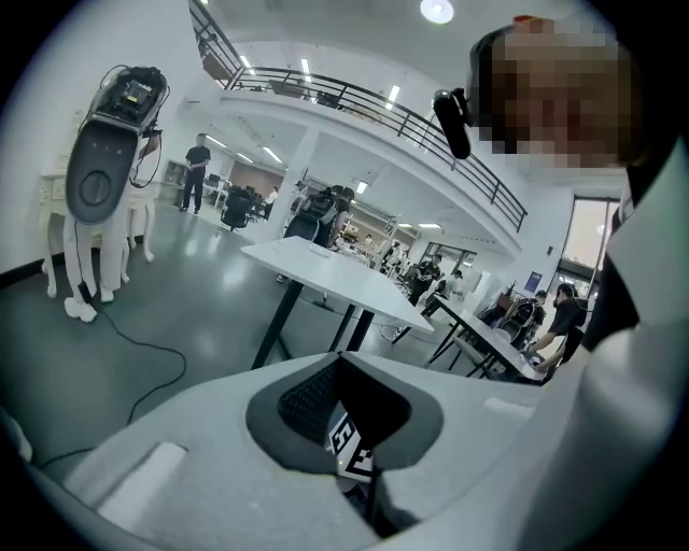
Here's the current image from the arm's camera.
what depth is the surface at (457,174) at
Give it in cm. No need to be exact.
246
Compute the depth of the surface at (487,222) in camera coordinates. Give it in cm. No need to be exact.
273
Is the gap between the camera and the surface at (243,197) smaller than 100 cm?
No.
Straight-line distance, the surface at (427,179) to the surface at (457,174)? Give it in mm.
653
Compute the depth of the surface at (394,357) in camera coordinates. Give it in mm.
1537
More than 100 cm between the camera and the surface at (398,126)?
Yes.
